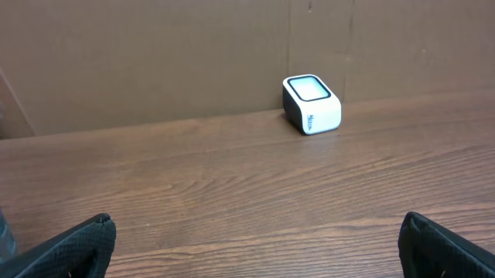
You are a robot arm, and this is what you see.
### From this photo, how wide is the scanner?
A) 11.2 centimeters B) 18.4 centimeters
A

